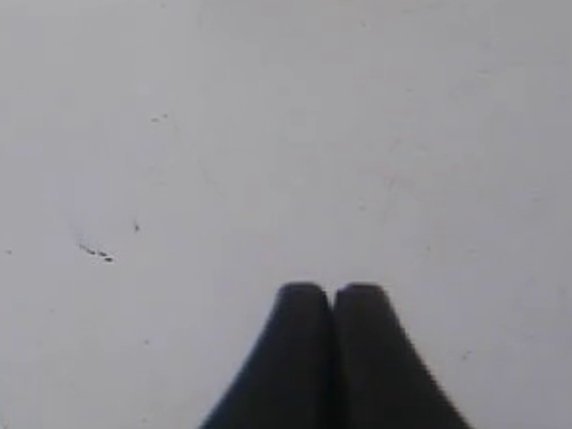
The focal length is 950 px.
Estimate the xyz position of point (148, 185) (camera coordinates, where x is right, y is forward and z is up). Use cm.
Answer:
(-5.1, 35.7, 1.1)

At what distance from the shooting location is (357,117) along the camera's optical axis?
38.3 cm

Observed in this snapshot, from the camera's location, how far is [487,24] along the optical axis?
0.428 metres

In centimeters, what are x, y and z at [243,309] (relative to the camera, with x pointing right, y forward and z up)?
(-1.4, 31.4, -3.0)

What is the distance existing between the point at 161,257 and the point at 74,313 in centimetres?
3.4

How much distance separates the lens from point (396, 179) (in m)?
0.357

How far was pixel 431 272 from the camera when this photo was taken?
0.323 metres

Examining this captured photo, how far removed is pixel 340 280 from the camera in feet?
1.055

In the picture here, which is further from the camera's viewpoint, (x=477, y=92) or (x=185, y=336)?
(x=477, y=92)

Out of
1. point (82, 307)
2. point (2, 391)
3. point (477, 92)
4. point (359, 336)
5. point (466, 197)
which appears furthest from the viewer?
point (477, 92)

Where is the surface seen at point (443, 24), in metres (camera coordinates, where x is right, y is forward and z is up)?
(0.072, 0.429, 0.087)

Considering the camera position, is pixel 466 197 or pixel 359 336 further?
pixel 466 197

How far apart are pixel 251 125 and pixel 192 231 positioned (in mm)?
61

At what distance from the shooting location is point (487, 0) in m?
0.442

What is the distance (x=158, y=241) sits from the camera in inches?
13.25

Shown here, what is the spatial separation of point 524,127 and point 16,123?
0.203 meters

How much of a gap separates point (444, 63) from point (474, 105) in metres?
0.032

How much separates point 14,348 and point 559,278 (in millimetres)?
176

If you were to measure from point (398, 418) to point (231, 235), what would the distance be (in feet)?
0.827

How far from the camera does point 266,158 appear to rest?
366mm

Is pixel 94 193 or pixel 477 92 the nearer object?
pixel 94 193

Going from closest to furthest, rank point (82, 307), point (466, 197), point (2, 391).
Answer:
1. point (2, 391)
2. point (82, 307)
3. point (466, 197)

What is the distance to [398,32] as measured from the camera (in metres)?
0.426
